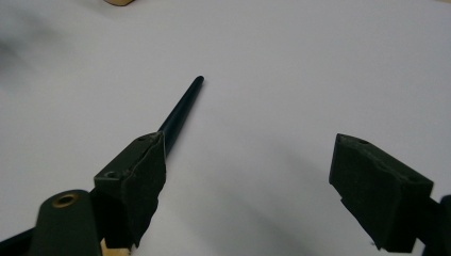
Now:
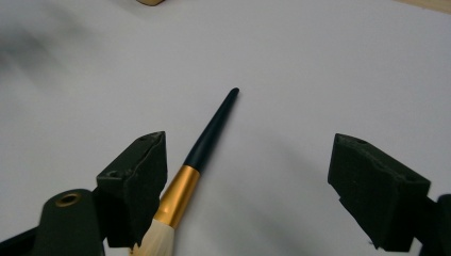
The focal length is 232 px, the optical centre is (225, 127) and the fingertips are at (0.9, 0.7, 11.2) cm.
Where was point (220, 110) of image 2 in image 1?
[183, 99]
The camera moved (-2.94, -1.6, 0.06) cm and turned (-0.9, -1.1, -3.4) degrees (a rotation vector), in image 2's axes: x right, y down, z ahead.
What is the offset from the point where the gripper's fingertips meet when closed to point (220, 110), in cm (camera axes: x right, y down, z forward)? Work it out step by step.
Match in image 1: (183, 99)
Lens distortion: small
With the camera's turn undone = (183, 99) rotated by (0.9, 1.1, 3.4) degrees = (189, 93)
Parallax in x = 189 - 220 = -31 px
Pixels from centre = 189 - 225 = -36 px
Depth = (focal length · move right - pixels from centre · move ahead) / parallax = (232 · (-2.94) - (-36) · 0.06) / (-31) = (-682.08 - (-2.16)) / (-31) = -679.92 / (-31) = 21.9 cm
Right of the camera = (x - centre x) · depth / focal length = (220 - 225) · 21.9 / 232 = -0.5 cm
Down from the camera = (y - centre y) · depth / focal length = (110 - 127) · 21.9 / 232 = -1.6 cm
From the fingertips = (right, down, depth) - fingertips = (-0.5, -1.6, 21.9) - (0.9, 0.7, 11.2) = (-1.4, -2.3, 10.7) cm
Would the fingertips close on that exact spot? no
